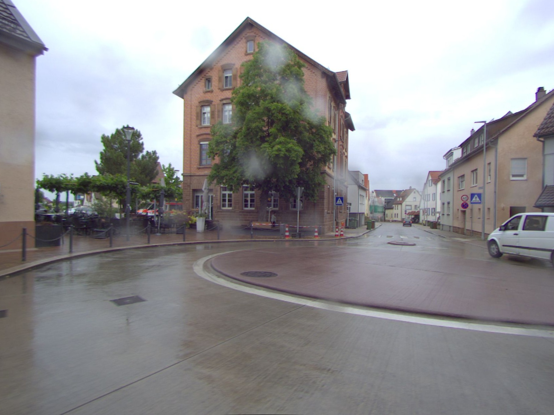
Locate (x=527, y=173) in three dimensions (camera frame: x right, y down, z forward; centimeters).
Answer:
(1685, -218, 2365)

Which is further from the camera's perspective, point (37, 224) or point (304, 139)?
point (304, 139)

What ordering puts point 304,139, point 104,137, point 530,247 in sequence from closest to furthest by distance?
point 530,247, point 304,139, point 104,137

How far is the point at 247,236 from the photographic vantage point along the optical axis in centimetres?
1808

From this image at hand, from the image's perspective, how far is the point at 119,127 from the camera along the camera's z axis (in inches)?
1871

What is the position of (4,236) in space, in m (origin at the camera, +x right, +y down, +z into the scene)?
(-8.78, 0.90, 10.64)

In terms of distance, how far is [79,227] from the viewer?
19868 mm

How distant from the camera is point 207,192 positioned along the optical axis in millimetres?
31231

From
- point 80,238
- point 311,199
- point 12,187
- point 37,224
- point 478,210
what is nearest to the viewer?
point 12,187

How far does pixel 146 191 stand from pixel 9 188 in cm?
1095

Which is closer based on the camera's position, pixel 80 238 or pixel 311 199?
pixel 80 238

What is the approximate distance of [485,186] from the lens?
96.6 feet

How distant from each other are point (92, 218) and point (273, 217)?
14.6 m

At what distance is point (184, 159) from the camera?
31274 mm

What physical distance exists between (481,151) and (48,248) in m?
26.4

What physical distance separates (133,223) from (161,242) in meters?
5.00

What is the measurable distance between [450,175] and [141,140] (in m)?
40.6

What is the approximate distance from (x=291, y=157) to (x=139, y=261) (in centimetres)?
1341

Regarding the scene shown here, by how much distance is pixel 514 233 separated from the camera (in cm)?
1339

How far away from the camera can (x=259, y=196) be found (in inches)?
949

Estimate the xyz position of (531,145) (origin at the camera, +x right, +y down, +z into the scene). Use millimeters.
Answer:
(17069, -4037, 23593)

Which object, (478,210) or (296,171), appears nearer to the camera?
(296,171)

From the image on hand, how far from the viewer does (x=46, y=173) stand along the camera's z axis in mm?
19666
